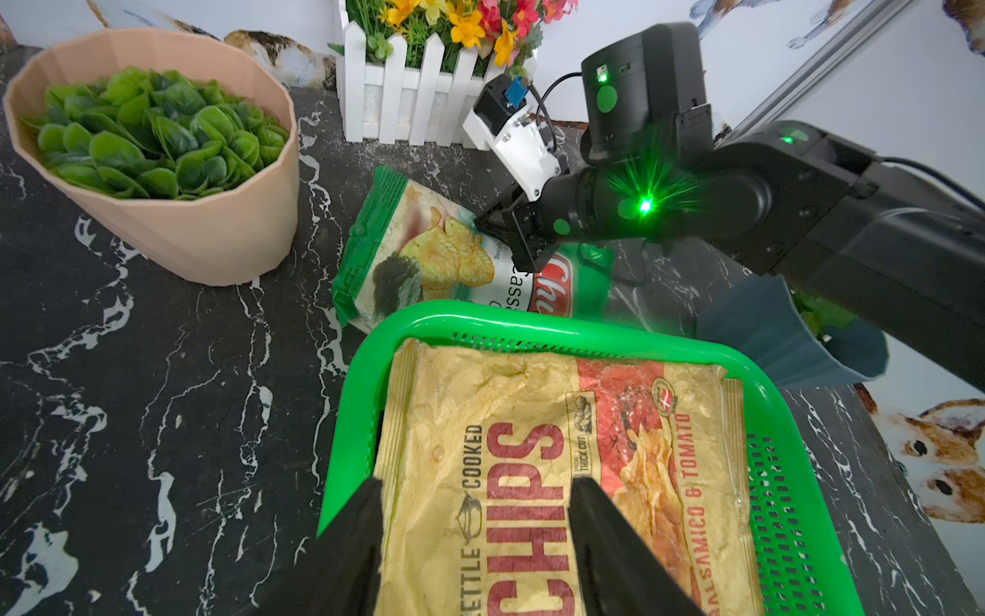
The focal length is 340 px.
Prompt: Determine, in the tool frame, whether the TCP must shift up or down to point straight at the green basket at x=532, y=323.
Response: down

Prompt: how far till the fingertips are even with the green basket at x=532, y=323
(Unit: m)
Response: 0.158 m

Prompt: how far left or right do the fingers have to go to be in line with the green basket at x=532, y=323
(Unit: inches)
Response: 1.5 in to the right

